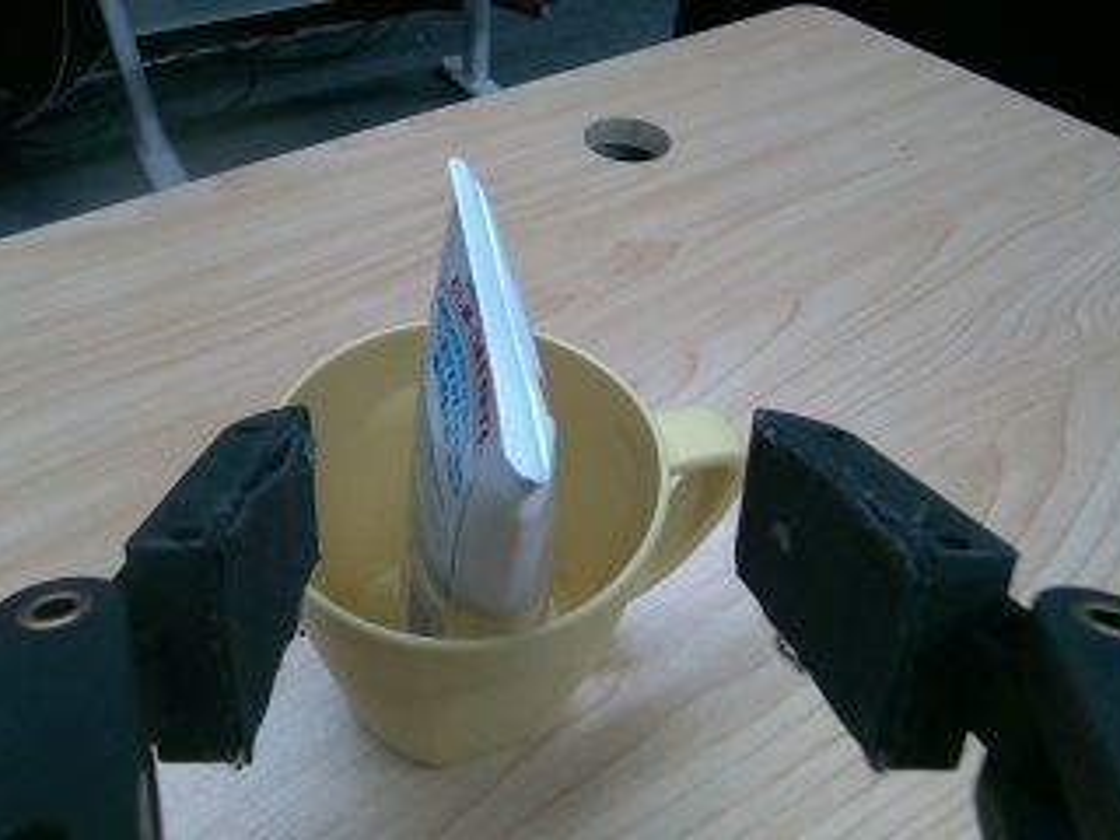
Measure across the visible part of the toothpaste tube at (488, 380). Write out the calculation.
Real size ≈ 7.2 cm
Endpoints: (476, 634), (496, 225)
Apparent size = √((496 - 476)² + (634 - 225)²) = 409 px
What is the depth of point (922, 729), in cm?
7.2
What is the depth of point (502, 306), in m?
0.107
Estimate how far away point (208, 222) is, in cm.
38.0
